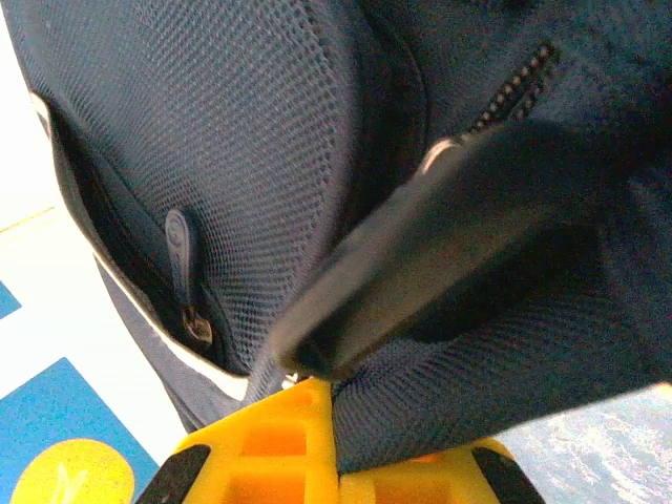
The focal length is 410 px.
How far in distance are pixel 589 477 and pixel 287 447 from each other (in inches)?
8.07

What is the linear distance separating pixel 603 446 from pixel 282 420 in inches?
7.28

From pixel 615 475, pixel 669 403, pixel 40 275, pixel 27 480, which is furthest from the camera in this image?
pixel 40 275

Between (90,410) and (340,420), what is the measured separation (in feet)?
2.517

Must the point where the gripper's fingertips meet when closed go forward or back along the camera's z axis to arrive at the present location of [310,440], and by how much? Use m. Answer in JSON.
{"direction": "back", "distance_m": 0.029}

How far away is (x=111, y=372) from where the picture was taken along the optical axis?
71.2cm

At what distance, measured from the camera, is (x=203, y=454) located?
61 millimetres

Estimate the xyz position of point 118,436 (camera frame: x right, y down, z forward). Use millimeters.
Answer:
(-359, 307, 680)

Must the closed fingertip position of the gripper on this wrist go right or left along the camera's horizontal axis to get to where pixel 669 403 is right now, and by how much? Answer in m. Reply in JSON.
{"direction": "right", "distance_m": 0.125}

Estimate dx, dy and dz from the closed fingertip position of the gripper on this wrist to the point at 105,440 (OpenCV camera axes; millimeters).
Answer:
(-376, 276, 577)

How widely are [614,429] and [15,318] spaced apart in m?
0.829

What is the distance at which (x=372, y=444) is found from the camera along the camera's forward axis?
6.2 centimetres

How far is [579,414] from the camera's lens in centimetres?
18.5

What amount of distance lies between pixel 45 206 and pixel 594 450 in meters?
0.870

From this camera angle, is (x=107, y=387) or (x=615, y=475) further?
(x=107, y=387)

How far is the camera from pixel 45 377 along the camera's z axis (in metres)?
0.669

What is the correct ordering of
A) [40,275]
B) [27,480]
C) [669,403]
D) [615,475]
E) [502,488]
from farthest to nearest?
[40,275], [27,480], [615,475], [669,403], [502,488]

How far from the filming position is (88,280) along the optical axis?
2.468ft

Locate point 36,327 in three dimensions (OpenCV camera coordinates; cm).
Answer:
(-50.3, 12.7, 69.1)

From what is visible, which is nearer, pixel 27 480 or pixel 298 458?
pixel 298 458

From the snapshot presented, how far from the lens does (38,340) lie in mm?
685

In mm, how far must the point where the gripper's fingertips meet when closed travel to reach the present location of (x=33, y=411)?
763

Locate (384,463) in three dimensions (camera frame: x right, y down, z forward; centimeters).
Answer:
(0.7, 3.0, 5.8)

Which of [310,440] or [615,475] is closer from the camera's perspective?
[310,440]

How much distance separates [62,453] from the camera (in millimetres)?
642

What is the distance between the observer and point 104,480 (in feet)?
2.133

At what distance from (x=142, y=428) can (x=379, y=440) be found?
30.27 inches
